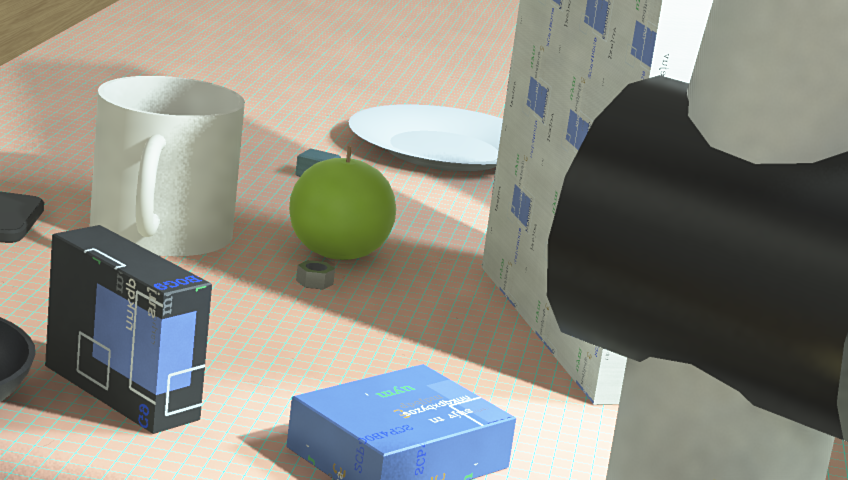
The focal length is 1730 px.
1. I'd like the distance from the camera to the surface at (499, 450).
About 82.0 centimeters.
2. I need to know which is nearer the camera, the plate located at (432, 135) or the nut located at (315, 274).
The nut.
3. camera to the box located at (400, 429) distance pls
About 79.2 centimeters.
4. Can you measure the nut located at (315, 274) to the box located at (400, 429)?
About 23.7 centimeters.
